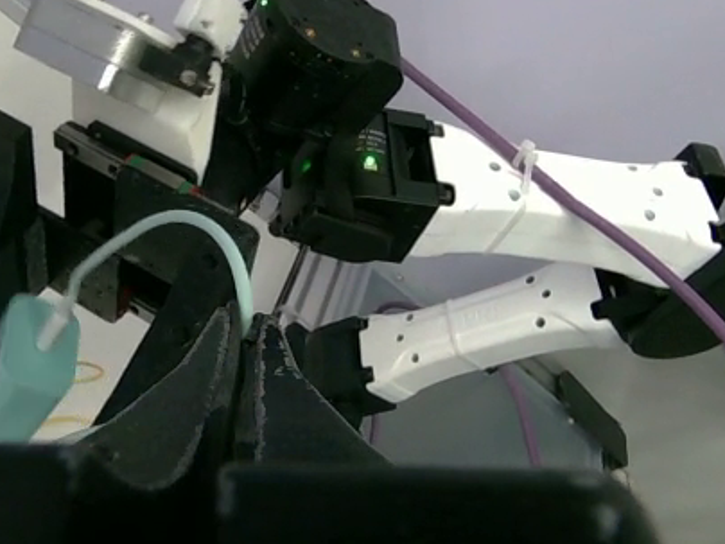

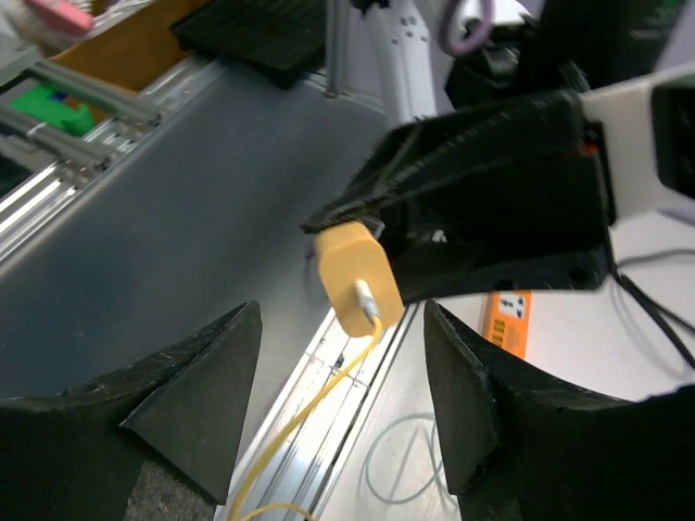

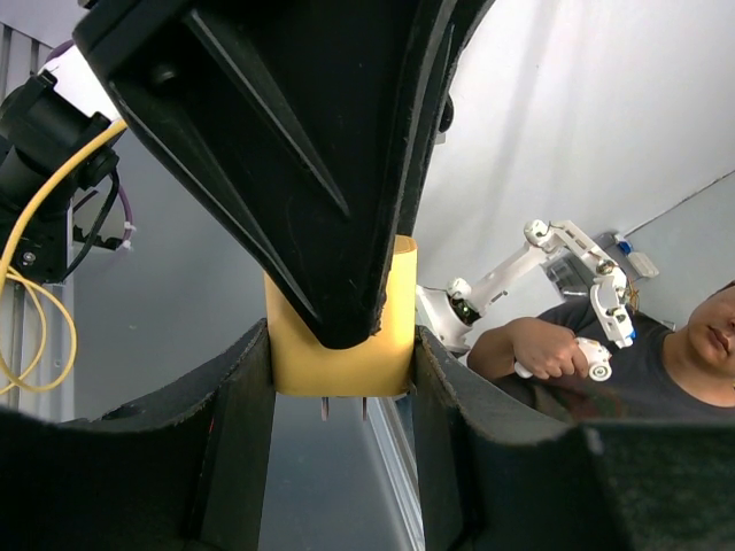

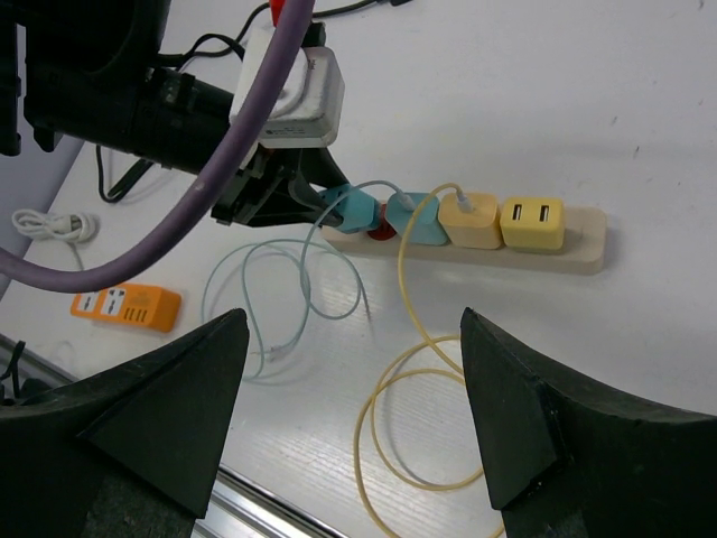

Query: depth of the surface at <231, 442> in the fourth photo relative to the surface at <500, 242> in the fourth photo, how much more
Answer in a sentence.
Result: I'd say 3.7 inches.
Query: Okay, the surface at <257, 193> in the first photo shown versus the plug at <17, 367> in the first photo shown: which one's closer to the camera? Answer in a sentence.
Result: It's the plug at <17, 367> in the first photo shown.
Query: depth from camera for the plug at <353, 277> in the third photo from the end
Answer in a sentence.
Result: I'd say 6.8 inches.
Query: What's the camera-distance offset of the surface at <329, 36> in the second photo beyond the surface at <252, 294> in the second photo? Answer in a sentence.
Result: It's 6.3 inches deeper.
